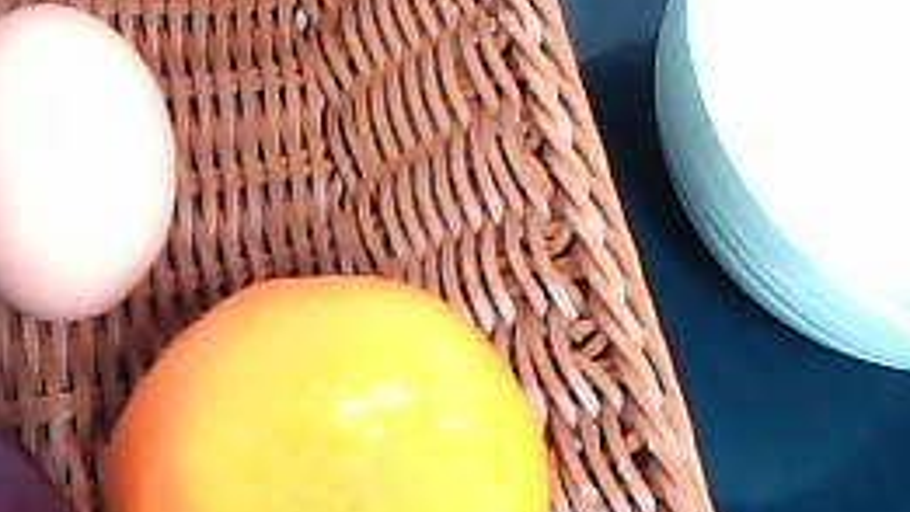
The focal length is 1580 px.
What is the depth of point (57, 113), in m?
0.287
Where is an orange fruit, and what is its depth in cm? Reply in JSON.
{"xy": [325, 461], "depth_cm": 25.8}
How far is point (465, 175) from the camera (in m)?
0.327
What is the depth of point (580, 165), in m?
0.312
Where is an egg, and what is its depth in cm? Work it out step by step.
Position in the image: (57, 141)
Endpoints: (55, 8), (55, 318)
Span in pixels = 318 - 8 = 310 px
Physical span ≈ 5.9 cm
Distance from the camera = focal length * physical span / span in pixels = 1580 * 5.9 / 310 = 30.1 cm
